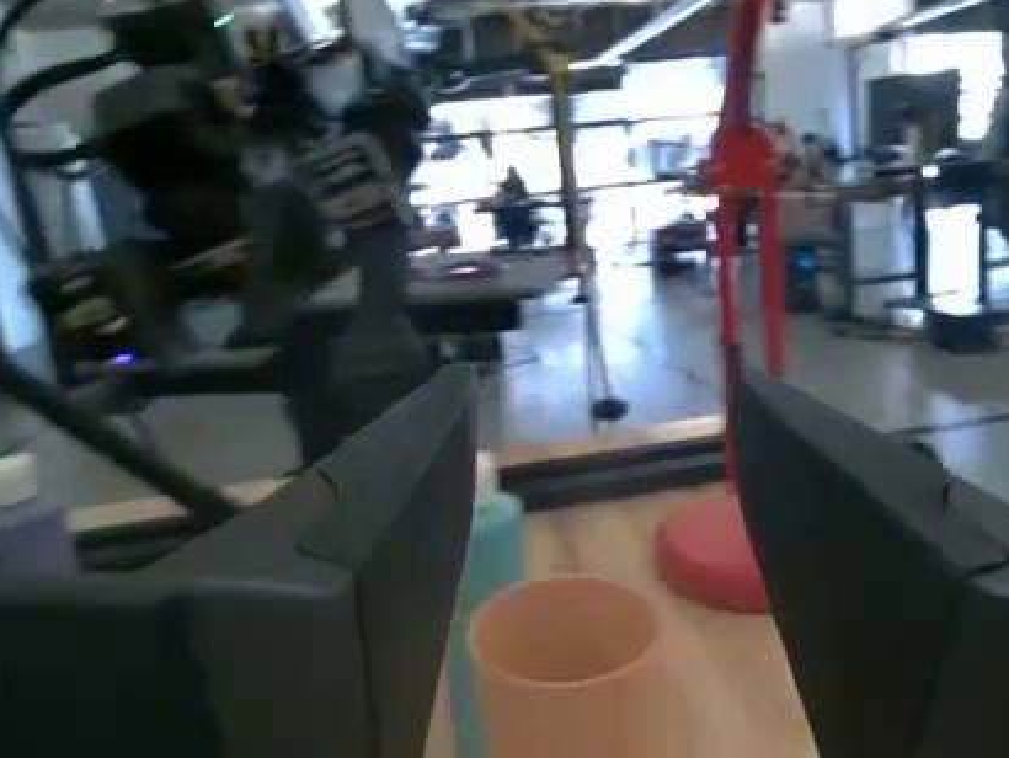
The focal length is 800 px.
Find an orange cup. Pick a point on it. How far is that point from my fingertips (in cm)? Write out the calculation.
Where the fingertips would meet: pixel (620, 454), depth ≈ 10.9 cm
Orange cup: pixel (562, 636), depth ≈ 33.0 cm
Ahead = object depth - fingertip depth = 33.0 - 10.9 = 22.1 cm
Right of the fingertips ≈ -0.2 cm
Down from the fingertips ≈ 11.3 cm
Total distance = √(ahead² + right² + down²) = √(22.1² + (-0.2)² + 11.3²) = 24.8 cm
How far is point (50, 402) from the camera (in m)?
0.637
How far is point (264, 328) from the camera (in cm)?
35.4
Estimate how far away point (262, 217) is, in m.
0.369
